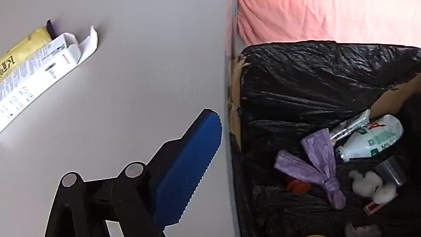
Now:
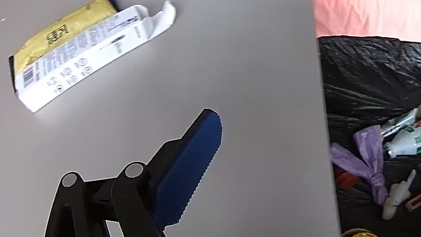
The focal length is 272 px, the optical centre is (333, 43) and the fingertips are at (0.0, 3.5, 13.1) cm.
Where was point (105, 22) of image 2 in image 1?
[40, 51]
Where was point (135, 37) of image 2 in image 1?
[65, 63]
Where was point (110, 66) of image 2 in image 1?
[47, 92]
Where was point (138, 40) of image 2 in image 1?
[68, 66]
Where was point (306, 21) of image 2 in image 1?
[219, 35]
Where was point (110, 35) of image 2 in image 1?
[44, 64]
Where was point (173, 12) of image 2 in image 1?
[96, 37]
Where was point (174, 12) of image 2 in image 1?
[97, 37]
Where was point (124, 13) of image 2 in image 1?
[54, 42]
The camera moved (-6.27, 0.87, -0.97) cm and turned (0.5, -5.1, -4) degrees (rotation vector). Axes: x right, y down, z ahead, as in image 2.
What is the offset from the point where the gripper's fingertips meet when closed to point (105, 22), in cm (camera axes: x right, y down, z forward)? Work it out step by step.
Match in image 1: (40, 51)
Lens distortion: too large to triangulate
Depth: about 16.9 cm
Right of the camera: about -19.3 cm
Down from the camera: about -1.7 cm
Offset = (right, down, depth) - fingertips = (-19.3, -1.7, 16.9) - (0.0, 3.5, 13.1) = (-19.3, -5.2, 3.8) cm
Would the fingertips close on that exact spot? no
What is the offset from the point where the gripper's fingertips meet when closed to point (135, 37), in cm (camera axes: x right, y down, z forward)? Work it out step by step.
Match in image 1: (65, 63)
Lens distortion: too large to triangulate
Depth: about 18.4 cm
Right of the camera: about -16.7 cm
Down from the camera: about -0.5 cm
Offset = (right, down, depth) - fingertips = (-16.7, -0.5, 18.4) - (0.0, 3.5, 13.1) = (-16.7, -4.0, 5.3) cm
Would the fingertips close on that exact spot? no
